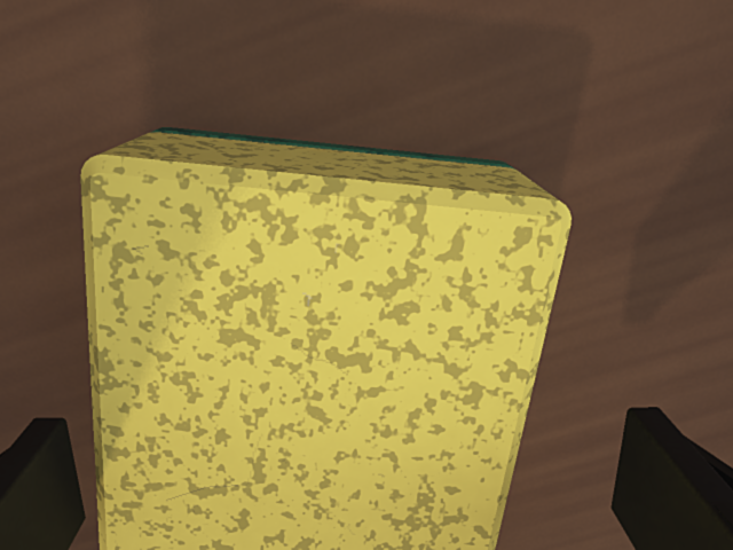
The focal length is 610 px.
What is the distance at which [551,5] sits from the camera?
4.06 inches

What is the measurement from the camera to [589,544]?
144mm

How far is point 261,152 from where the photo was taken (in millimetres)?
92

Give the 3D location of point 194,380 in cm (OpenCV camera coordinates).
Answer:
(-2.5, 1.5, 8.8)

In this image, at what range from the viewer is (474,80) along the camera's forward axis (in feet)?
0.351

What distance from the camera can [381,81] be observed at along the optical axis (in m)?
0.106

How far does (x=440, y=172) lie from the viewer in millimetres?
93

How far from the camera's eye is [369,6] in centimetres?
10.2

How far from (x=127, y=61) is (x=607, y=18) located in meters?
0.082

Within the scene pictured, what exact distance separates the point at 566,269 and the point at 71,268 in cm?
9.5

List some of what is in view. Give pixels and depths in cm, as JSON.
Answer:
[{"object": "sponge", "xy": [310, 342], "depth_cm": 8.7}]

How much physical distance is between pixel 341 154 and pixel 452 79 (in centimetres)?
2.5

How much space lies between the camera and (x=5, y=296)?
11.8cm

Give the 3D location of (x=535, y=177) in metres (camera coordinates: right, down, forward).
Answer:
(0.031, -0.018, 0.113)
